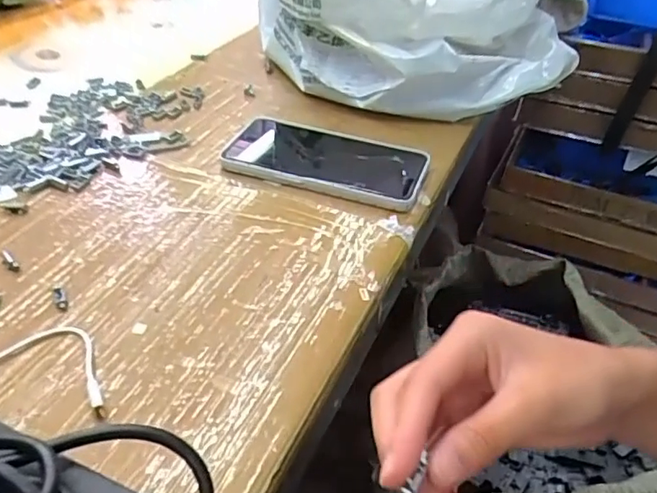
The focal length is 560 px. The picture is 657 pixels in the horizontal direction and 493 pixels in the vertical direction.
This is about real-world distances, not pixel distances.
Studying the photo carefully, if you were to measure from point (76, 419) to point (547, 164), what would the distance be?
0.85 meters

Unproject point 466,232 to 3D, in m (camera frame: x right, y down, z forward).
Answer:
(0.291, -0.029, 1.160)

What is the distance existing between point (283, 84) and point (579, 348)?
0.44 m

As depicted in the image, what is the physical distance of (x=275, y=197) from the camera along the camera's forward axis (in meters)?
0.45

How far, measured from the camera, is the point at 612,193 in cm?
91.2

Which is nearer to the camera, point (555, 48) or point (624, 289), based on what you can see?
point (555, 48)

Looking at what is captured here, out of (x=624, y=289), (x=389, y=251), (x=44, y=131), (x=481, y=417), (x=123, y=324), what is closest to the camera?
(x=481, y=417)

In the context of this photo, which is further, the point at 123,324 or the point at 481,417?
the point at 123,324

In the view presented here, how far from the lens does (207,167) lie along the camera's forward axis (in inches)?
18.61

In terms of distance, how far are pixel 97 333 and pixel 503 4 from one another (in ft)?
1.55

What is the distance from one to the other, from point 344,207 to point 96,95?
28.7 cm

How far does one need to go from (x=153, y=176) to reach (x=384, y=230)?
19.3 centimetres

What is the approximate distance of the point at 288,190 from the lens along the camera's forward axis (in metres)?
0.45

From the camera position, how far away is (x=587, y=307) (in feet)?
2.22

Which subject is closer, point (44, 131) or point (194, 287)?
point (194, 287)

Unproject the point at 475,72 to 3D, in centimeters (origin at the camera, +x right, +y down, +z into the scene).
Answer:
(14.1, -16.6, 52.6)

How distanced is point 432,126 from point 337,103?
0.10 metres

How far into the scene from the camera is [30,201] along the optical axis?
0.44m

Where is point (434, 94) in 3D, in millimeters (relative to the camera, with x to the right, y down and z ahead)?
(100, -142, 520)

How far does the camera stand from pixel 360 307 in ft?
1.20

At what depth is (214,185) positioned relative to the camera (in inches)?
17.89

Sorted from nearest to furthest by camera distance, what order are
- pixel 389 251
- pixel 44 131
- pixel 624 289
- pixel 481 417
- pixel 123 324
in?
pixel 481 417 → pixel 123 324 → pixel 389 251 → pixel 44 131 → pixel 624 289

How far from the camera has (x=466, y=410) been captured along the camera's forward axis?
246mm
